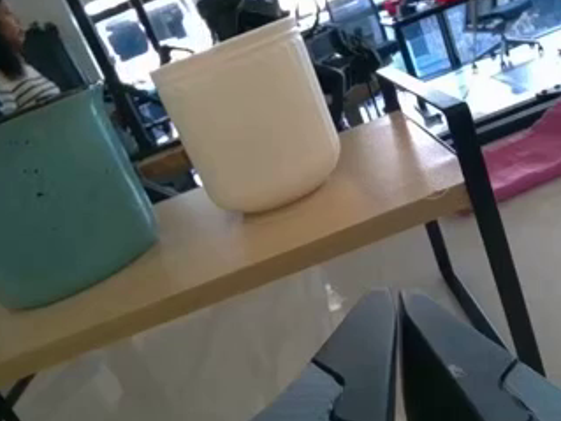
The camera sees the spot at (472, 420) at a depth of 6.3 centimetres.
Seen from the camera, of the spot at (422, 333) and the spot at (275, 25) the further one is the spot at (275, 25).
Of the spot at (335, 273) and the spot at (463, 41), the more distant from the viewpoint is the spot at (463, 41).
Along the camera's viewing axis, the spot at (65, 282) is 32.0 centimetres out.
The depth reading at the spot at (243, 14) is 58.1 centimetres.
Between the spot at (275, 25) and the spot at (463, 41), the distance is 448.8 centimetres.
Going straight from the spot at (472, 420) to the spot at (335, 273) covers 49.8 centimetres.
